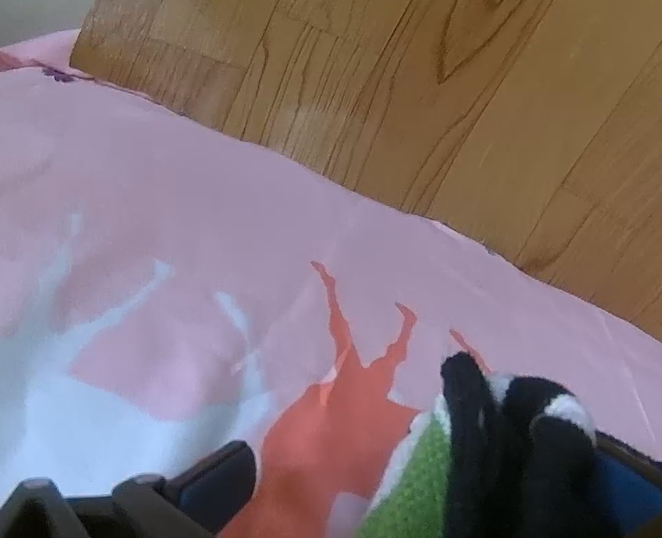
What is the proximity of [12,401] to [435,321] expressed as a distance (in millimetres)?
213

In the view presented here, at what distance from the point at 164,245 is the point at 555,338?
0.841ft

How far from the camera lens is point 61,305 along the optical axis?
17.4cm

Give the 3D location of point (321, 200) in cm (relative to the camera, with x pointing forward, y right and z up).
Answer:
(34.2, -0.7, 4.6)

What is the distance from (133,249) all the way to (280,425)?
0.347ft

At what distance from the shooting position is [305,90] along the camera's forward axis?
0.367 metres

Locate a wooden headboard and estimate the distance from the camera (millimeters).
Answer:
[510,62], 334 millimeters

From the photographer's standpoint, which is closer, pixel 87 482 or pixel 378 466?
pixel 87 482

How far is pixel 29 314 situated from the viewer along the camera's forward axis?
0.164 meters

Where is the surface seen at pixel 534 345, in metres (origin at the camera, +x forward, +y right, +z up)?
(0.301, 0.128, -0.047)

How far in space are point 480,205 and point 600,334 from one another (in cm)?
14.2

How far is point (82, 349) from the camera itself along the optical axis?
16.4cm

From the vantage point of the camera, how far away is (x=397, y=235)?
34.4 cm

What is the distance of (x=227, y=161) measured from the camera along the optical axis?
332 mm

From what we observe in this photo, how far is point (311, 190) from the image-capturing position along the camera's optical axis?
1.143 ft

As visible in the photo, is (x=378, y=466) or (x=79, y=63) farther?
(x=79, y=63)

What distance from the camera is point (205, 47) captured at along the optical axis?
35.1 cm

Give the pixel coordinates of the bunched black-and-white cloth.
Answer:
[517, 453]

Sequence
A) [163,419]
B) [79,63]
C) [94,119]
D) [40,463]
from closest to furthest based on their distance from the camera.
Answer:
1. [40,463]
2. [163,419]
3. [94,119]
4. [79,63]

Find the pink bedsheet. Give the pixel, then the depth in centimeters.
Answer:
(65, 240), 20.3 centimeters
